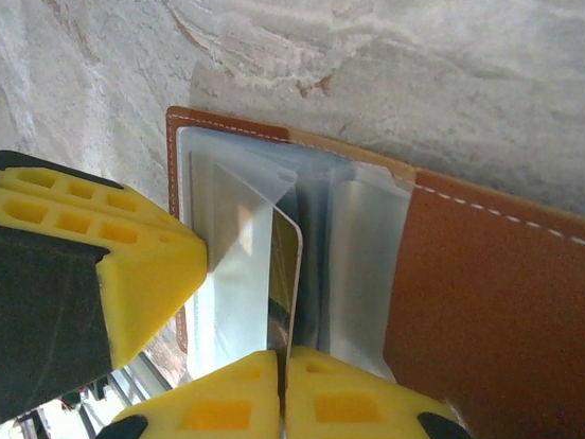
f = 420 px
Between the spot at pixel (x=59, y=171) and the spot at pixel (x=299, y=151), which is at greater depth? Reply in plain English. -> Comparing how far the spot at pixel (x=59, y=171) and the spot at pixel (x=299, y=151) are from the camera, the farther is the spot at pixel (x=59, y=171).
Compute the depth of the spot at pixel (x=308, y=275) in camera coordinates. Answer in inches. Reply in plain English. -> The range from the camera to the spot at pixel (x=308, y=275) is 4 inches.
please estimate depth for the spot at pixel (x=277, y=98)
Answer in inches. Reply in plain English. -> Looking through the camera, the spot at pixel (x=277, y=98) is about 4 inches away.
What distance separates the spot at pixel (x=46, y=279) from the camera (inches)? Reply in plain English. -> Along the camera's viewing axis, the spot at pixel (x=46, y=279) is 4 inches out.
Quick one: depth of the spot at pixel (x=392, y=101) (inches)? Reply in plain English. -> In this image, the depth of the spot at pixel (x=392, y=101) is roughly 3 inches.
